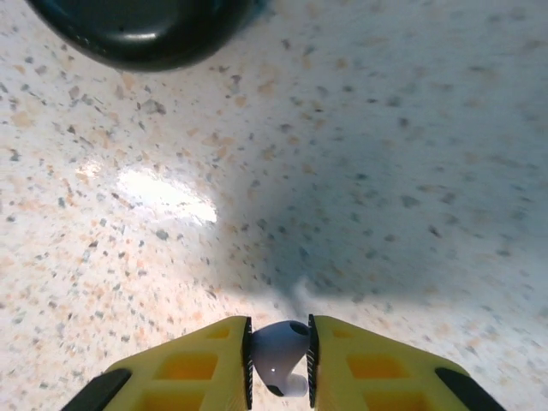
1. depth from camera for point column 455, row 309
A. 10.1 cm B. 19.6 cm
A
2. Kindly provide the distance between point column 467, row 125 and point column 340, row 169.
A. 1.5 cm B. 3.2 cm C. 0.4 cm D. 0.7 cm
B
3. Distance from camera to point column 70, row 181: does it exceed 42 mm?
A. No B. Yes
B
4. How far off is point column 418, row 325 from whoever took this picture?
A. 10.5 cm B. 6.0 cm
A
